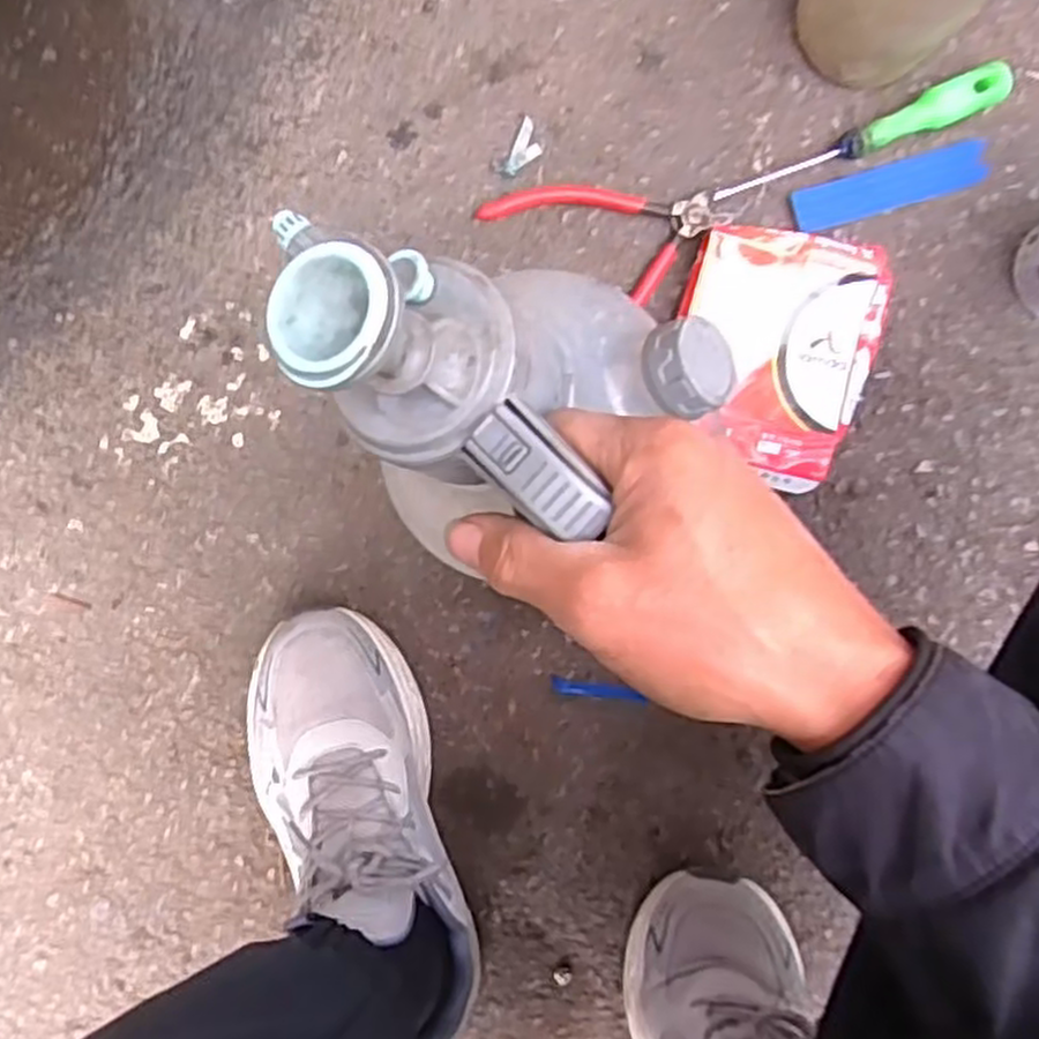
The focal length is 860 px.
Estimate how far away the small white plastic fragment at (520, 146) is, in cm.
54.3
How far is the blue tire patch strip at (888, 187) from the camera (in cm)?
53.5
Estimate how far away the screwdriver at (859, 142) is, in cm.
51.9
